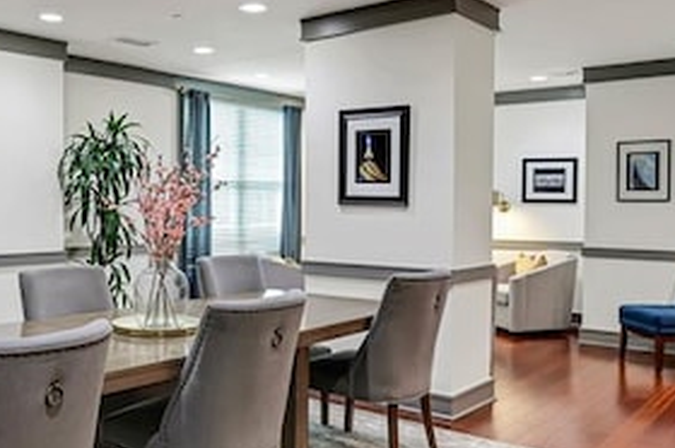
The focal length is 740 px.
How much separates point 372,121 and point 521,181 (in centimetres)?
419

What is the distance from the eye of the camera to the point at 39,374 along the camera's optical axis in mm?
1752

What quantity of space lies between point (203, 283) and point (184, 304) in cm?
85

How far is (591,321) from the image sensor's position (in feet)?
23.4

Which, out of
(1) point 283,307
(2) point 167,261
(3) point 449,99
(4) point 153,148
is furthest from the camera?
(4) point 153,148

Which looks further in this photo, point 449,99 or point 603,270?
point 603,270

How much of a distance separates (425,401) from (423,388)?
198 millimetres

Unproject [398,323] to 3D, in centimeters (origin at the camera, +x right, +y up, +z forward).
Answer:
(26, -45, 345)

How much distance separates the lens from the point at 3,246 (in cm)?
515

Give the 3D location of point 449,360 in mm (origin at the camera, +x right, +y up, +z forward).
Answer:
(643, -809, 4587)

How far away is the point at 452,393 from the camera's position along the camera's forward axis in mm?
4602

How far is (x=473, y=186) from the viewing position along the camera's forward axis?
4.71 m

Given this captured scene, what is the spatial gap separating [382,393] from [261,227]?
4951 mm

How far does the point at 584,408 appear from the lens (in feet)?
16.3

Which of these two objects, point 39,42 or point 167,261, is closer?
point 167,261

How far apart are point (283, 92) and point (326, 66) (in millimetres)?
3530

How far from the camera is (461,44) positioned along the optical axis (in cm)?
447

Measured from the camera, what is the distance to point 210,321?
2.43 metres

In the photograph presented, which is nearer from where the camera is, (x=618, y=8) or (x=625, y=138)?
(x=618, y=8)

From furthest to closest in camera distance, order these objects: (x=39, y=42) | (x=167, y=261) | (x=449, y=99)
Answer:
(x=39, y=42)
(x=449, y=99)
(x=167, y=261)

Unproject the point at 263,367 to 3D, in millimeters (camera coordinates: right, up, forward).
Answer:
(-271, -509, 2641)

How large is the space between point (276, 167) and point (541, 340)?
11.0ft

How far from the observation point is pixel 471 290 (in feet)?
15.6
